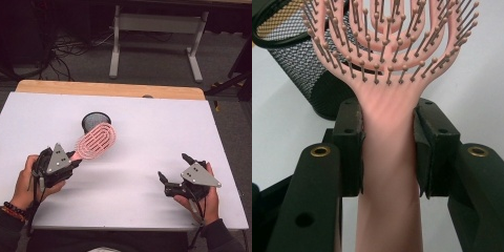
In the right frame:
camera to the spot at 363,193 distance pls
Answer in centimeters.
9.0 centimeters.
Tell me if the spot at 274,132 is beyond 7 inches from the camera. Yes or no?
yes
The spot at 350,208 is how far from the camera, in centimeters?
Depth: 17.8 centimeters.
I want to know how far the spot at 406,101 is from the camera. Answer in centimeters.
9.1 centimeters.
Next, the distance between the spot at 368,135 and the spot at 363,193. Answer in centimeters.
My estimate is 2.3 centimeters.
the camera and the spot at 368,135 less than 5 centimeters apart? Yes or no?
no
